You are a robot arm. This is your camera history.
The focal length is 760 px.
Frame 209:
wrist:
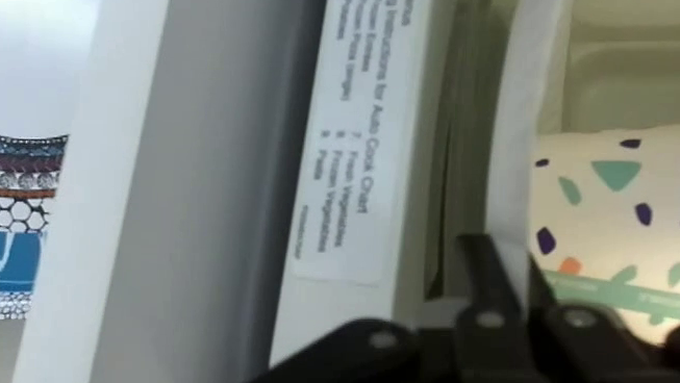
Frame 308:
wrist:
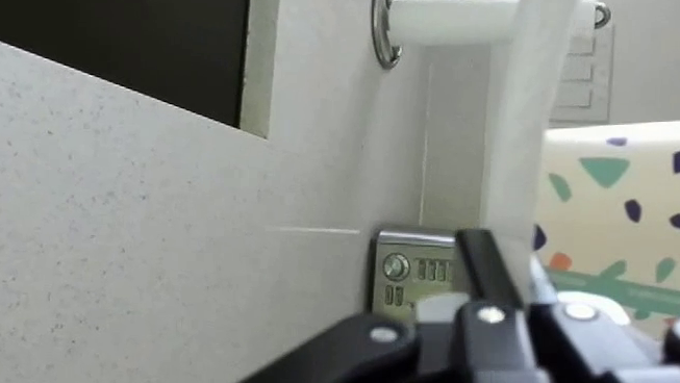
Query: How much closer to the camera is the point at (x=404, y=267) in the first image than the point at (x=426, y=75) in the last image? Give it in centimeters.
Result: 116.6 cm
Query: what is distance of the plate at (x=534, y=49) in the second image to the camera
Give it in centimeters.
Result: roughly 16.2 cm
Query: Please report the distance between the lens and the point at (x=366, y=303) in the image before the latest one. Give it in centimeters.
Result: roughly 18.6 cm
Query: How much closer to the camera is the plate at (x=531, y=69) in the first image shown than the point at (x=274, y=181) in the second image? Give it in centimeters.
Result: 62.9 cm
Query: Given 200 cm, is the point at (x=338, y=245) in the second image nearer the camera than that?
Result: yes
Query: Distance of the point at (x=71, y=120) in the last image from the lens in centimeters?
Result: roughly 49.9 cm
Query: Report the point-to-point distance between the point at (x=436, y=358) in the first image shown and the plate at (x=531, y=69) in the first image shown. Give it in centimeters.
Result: roughly 7.1 cm
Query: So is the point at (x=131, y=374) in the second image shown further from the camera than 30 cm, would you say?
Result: yes
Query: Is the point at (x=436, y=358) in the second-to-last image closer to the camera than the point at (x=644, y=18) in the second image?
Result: yes
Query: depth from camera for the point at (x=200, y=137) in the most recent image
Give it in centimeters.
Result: roughly 65.0 cm
